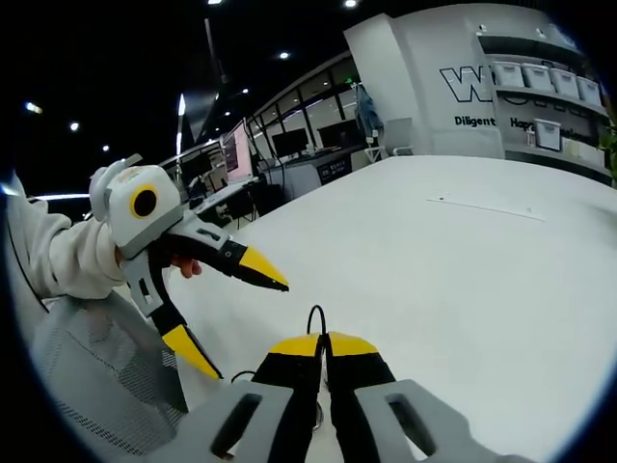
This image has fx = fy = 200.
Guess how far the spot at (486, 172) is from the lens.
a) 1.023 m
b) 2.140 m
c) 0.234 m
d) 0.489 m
d
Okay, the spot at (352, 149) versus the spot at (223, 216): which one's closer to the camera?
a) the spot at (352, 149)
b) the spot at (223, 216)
a
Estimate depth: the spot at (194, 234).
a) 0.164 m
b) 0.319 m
a
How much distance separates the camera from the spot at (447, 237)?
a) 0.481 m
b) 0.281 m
b
